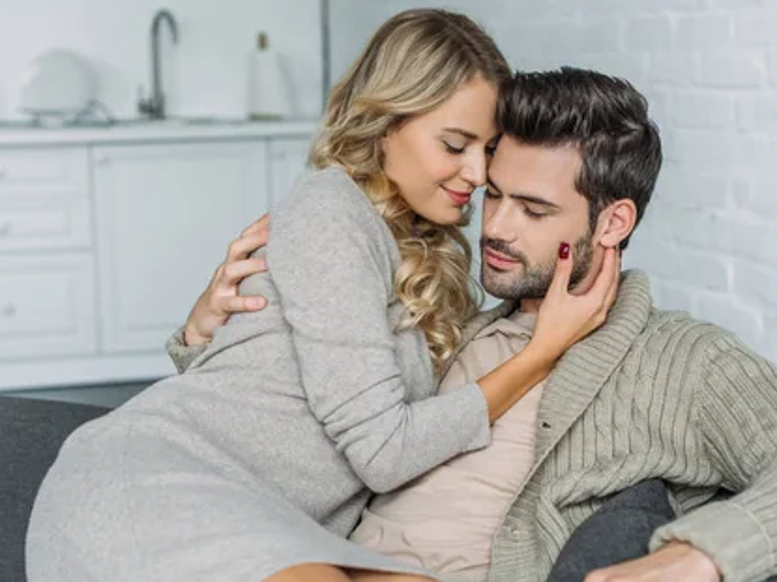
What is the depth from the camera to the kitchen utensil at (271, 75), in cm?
549.6
